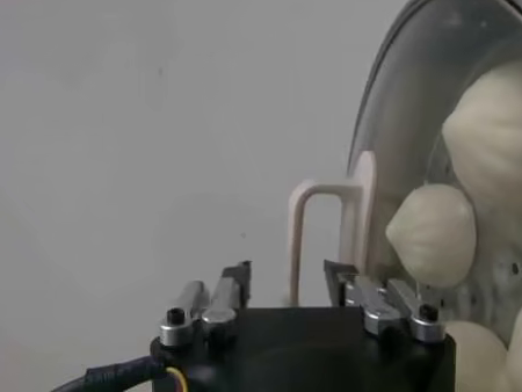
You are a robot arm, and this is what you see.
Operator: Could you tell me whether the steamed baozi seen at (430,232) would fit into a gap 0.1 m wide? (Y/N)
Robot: Y
